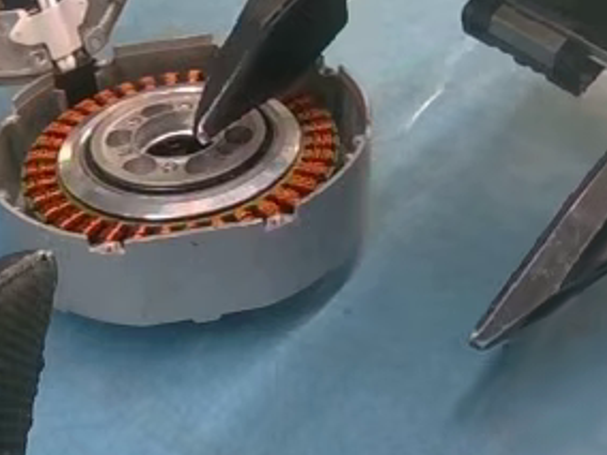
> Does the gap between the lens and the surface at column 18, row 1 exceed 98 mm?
yes
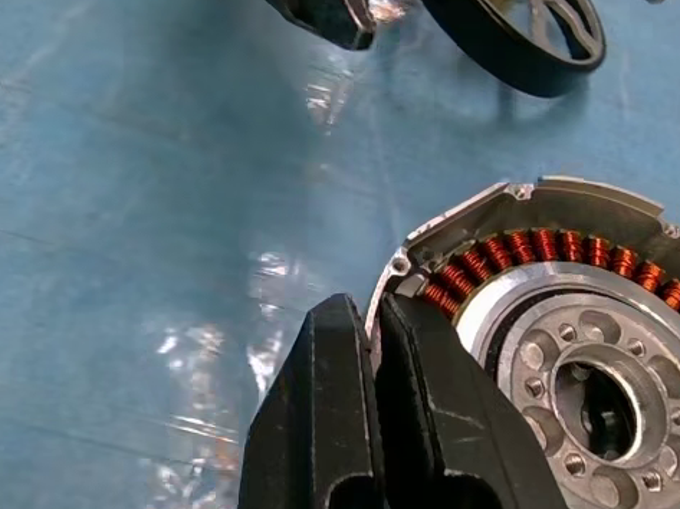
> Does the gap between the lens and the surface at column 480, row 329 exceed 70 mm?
yes
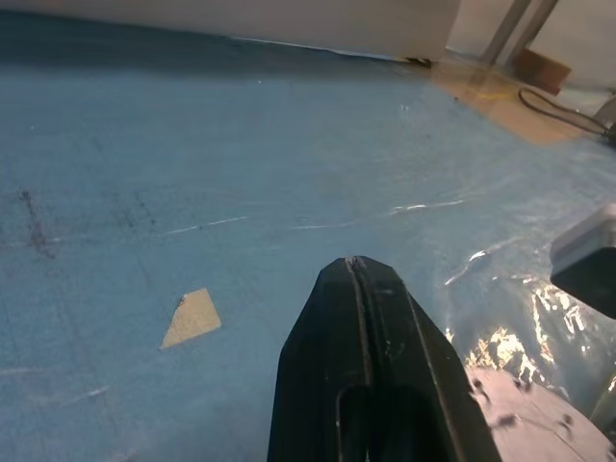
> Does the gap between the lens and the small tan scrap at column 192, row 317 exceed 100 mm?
yes
